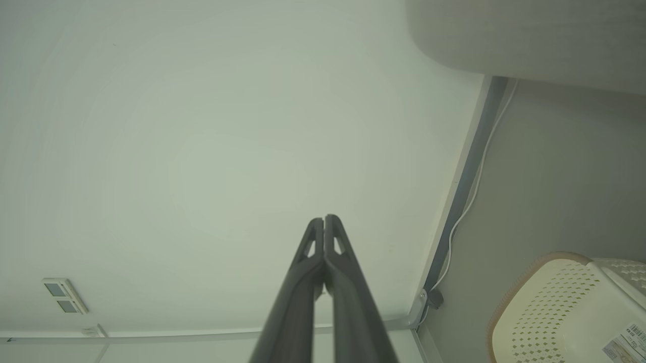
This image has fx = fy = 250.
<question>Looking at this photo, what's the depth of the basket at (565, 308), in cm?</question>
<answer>Approximately 43.7 centimetres.</answer>
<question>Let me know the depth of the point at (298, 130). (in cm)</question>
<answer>Close to 62.7 centimetres.</answer>
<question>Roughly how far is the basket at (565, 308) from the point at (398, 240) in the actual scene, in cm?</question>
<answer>Straight line: 45.7 centimetres.</answer>
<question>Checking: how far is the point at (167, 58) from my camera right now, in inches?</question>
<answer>The point at (167, 58) sits about 20.2 inches away.</answer>
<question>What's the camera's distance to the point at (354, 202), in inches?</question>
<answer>29.7 inches.</answer>
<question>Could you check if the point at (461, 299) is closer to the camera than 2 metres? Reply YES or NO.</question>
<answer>YES.</answer>
